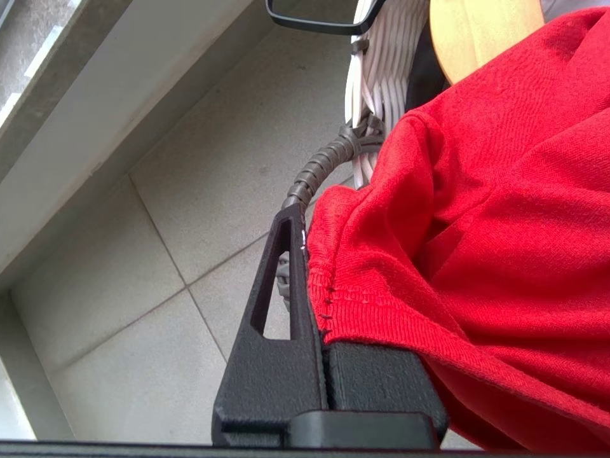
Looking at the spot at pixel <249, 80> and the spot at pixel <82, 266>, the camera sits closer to the spot at pixel <249, 80>.
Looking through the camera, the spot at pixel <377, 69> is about 0.226 m away.
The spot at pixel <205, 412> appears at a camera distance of 0.780 m.
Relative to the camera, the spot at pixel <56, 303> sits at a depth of 0.911 m.
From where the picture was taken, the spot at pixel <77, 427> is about 0.979 m away.
